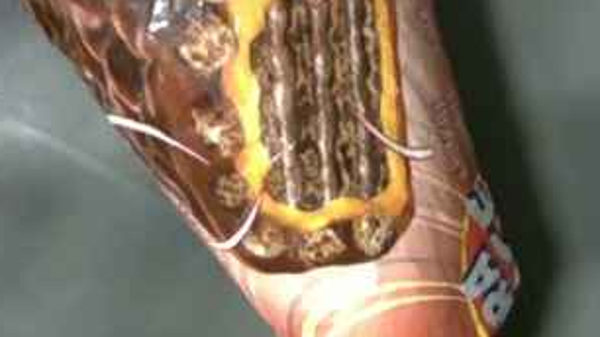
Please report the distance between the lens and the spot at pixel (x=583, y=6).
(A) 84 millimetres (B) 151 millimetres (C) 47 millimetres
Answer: (A)
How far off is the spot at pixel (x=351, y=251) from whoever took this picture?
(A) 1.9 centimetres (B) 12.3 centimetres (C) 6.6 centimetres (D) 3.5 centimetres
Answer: (C)
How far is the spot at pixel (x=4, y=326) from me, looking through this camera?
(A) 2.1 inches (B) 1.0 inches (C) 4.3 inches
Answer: (C)
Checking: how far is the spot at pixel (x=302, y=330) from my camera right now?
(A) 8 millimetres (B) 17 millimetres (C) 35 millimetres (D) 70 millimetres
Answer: (D)
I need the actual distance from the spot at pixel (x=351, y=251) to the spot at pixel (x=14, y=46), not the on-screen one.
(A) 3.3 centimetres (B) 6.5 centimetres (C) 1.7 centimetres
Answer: (B)
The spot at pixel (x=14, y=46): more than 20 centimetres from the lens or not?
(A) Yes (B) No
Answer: (B)
